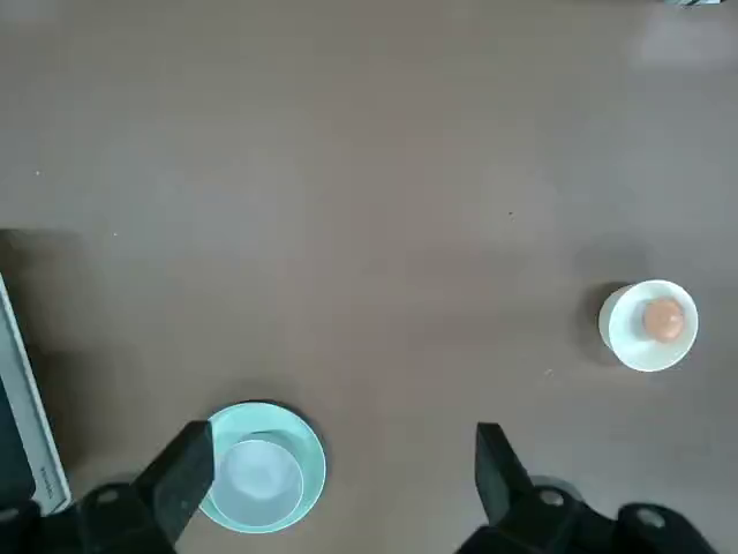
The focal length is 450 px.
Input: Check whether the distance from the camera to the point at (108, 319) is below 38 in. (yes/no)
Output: Yes
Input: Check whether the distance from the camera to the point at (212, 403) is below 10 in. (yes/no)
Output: No
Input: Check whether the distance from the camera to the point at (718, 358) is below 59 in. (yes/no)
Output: Yes
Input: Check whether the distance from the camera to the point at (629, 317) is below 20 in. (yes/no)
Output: No
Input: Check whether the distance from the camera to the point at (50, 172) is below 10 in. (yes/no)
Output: No
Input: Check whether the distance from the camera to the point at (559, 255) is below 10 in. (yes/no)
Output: No
